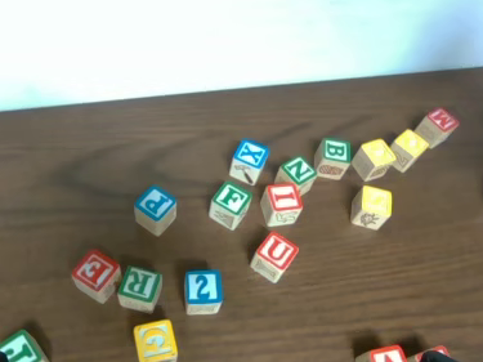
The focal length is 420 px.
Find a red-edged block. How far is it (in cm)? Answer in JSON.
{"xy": [95, 273], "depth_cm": 35.1}
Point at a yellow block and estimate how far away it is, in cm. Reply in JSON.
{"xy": [156, 343], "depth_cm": 32.9}
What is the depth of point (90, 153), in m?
0.445
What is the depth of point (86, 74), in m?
0.449
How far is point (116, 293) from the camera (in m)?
0.374
